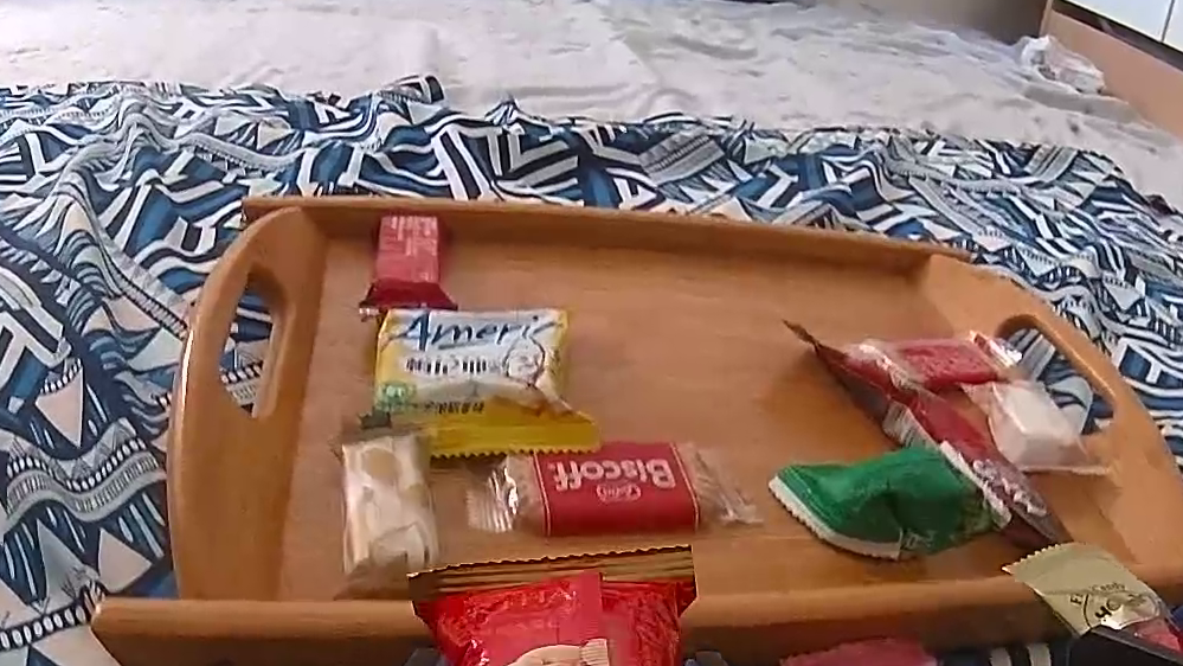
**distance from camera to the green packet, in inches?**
Somewhere near 10.2 inches.

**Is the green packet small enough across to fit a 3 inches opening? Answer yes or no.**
Yes

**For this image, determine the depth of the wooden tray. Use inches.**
Its depth is about 15.0 inches.

